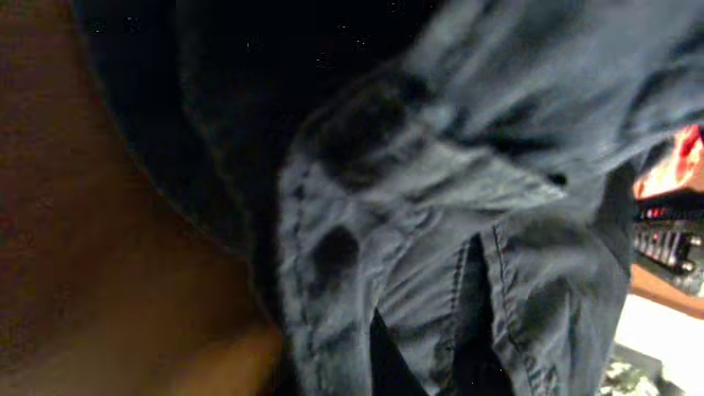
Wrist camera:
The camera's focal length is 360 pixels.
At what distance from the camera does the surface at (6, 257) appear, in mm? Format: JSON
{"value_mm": 54}

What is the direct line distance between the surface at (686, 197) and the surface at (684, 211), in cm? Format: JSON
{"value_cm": 2.4}

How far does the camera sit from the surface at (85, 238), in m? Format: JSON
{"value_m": 0.061}

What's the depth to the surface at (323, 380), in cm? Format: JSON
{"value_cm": 6.1}

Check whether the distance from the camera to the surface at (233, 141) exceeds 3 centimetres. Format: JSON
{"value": true}

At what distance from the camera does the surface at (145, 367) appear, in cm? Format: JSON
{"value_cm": 6.9}

